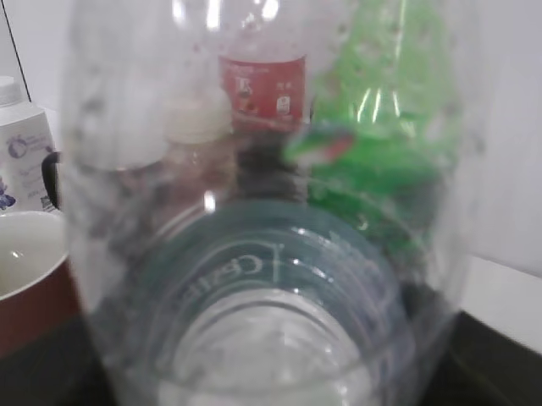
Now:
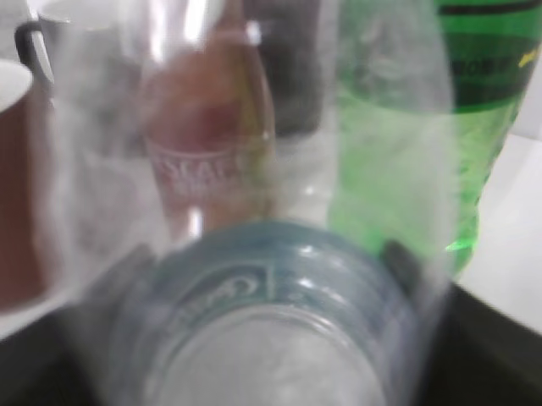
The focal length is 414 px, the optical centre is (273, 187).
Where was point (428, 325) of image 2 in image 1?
on the gripper
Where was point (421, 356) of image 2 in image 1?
on the gripper
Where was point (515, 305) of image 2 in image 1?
out of view
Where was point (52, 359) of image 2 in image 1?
on the gripper
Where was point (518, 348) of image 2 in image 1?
on the gripper
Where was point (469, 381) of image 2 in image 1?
on the gripper
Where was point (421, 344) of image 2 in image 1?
on the gripper
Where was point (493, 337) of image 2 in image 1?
on the gripper
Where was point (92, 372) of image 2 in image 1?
on the gripper
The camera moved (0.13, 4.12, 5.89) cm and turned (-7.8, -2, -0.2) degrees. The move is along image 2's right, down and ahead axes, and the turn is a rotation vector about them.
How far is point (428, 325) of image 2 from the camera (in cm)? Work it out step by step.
Match in image 1: it moves with the camera, so can't triangulate
Depth ≈ 8.4 cm
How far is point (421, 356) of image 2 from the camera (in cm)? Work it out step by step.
Match in image 1: it moves with the camera, so can't triangulate
Depth ≈ 8.9 cm
